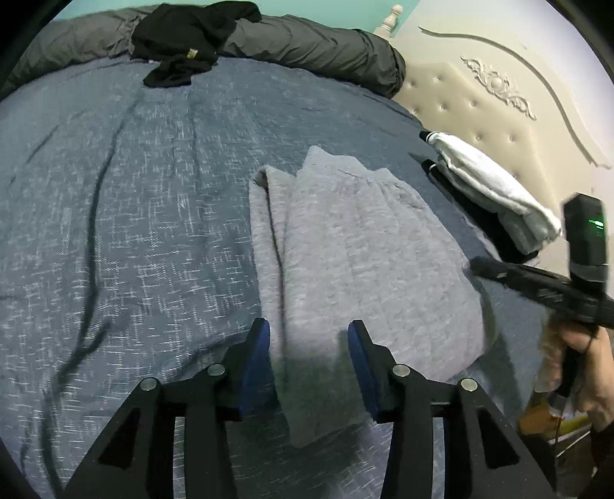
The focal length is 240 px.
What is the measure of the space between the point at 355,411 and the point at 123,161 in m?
0.307

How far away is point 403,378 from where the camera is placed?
0.228ft

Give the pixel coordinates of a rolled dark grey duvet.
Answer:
(326,50)

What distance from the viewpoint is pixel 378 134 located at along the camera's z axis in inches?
20.39

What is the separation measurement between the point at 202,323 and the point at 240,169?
0.578ft

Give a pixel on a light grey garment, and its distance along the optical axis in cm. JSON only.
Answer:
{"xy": [365, 250], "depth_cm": 16.3}

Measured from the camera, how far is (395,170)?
0.424 m

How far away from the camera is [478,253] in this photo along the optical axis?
1.246 feet

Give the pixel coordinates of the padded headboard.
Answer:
(499,96)

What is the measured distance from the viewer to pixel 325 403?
0.110m

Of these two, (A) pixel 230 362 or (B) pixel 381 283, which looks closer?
(A) pixel 230 362

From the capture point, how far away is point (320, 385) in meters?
0.114

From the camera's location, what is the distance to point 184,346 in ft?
0.440

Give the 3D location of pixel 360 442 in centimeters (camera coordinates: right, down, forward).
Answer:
(4.0, 13.9, 13.3)

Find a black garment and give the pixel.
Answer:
(192, 38)

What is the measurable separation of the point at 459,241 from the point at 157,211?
18.17 inches

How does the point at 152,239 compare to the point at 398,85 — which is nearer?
the point at 152,239

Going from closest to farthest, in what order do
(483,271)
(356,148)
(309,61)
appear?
(483,271) → (356,148) → (309,61)

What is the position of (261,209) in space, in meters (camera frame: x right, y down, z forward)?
(-0.043, -0.045, 0.212)

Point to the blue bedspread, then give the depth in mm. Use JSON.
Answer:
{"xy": [134, 192], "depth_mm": 170}

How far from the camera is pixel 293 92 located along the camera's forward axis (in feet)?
1.574

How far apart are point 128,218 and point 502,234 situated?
0.586 m
